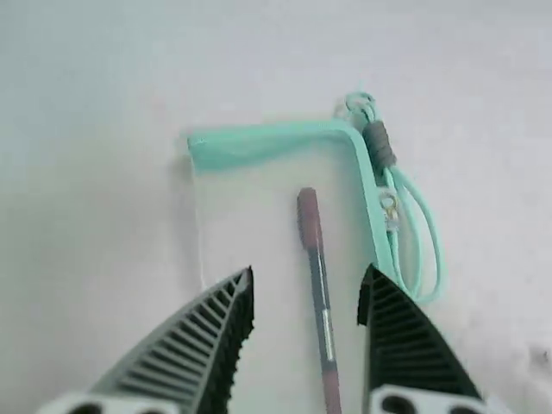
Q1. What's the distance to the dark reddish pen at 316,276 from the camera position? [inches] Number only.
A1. 10.2

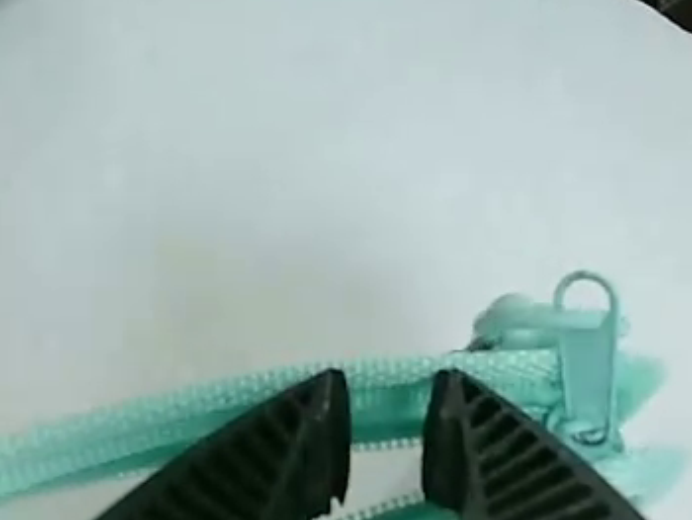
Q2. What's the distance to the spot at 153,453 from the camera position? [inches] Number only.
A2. 5.7

